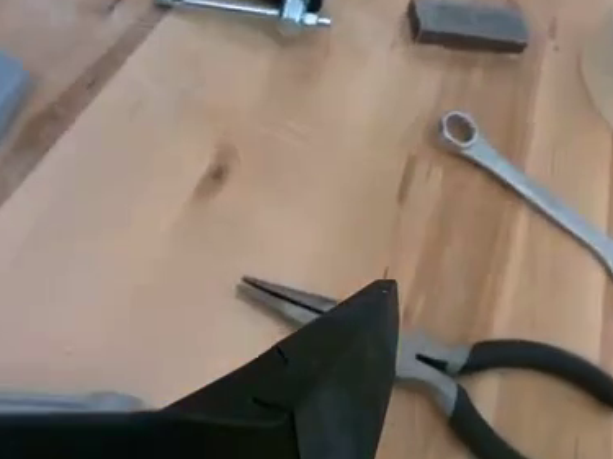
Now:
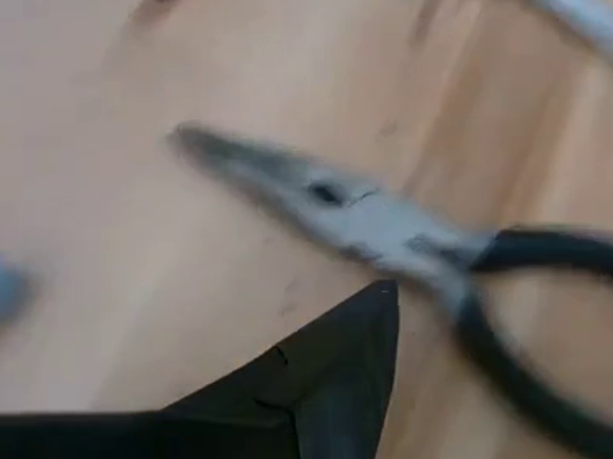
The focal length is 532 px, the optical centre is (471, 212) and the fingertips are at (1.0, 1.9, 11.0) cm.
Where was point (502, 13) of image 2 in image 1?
[458, 178]
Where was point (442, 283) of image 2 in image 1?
[437, 384]
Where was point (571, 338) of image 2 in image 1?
[522, 418]
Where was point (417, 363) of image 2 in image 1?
[422, 444]
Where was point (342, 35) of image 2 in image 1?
[348, 199]
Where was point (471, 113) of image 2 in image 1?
[443, 256]
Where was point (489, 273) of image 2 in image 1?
[466, 375]
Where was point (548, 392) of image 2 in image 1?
[511, 457]
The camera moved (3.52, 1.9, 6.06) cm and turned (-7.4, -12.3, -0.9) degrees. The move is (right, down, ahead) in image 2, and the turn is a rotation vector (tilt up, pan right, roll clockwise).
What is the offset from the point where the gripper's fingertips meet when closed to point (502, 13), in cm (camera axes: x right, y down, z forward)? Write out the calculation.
Match in image 1: (458, 178)
Lens distortion: small
With the camera's turn undone = (458, 178) rotated by (7.4, 12.3, 0.9) degrees = (575, 107)
Disparity in y = 107 - 13 = 94 px
Pixels from centre = 107 - 212 = -105 px
Depth = (focal length × move down - pixels from centre × move ahead) / disparity = (532 × 1.9 - (-105) × 6.06) / 94 = (1010.8 - (-636.3)) / 94 = 1647.1 / 94 = 17.5 cm
Right of the camera = (x - centre x) × depth / focal length = (502 - 471) × 17.5 / 532 = 1.0 cm
Down from the camera = (y - centre y) × depth / focal length = (13 - 212) × 17.5 / 532 = -6.5 cm
From the fingertips = (right, down, depth) - fingertips = (1.0, -6.5, 17.5) - (1.0, 1.9, 11.0) = (0.0, -8.4, 6.5) cm
Is that point where the fingertips would close? no
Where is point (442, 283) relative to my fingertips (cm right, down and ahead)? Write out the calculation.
Match in image 1: (437, 384)
Lens distortion: small
With the camera's turn undone = (437, 384) rotated by (7.4, 12.3, 0.9) degrees = (549, 312)
Disparity in x = 549 - 442 = 107 px
Pixels from centre = 549 - 471 = 78 px
Depth = (focal length × move right - pixels from centre × move ahead) / disparity = (532 × 3.52 - 78 × 6.06) / 107 = (1872.64 - 472.68) / 107 = 1399.96 / 107 = 13.1 cm
Right of the camera = (x - centre x) × depth / focal length = (442 - 471) × 13.1 / 532 = -0.7 cm
Down from the camera = (y - centre y) × depth / focal length = (283 - 212) × 13.1 / 532 = 1.7 cm
From the fingertips = (right, down, depth) - fingertips = (-0.7, 1.7, 13.1) - (1.0, 1.9, 11.0) = (-1.7, -0.2, 2.1) cm
Is that point where the fingertips would close? no
